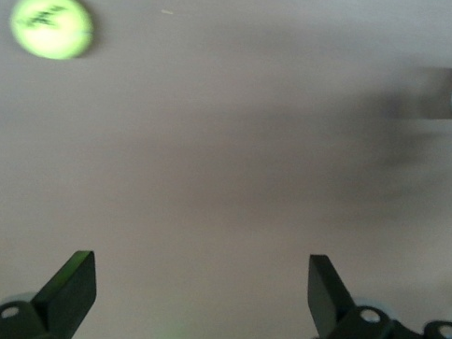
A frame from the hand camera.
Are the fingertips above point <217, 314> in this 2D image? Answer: Yes.
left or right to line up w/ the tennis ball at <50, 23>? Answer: For the tennis ball at <50, 23>, it's left.
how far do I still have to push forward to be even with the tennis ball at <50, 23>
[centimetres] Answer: Something like 20.5 cm.
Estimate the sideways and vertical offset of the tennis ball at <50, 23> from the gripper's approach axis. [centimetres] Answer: It's 16.2 cm to the left and 15.7 cm up in the gripper's frame.
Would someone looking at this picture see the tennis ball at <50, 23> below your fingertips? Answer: No.
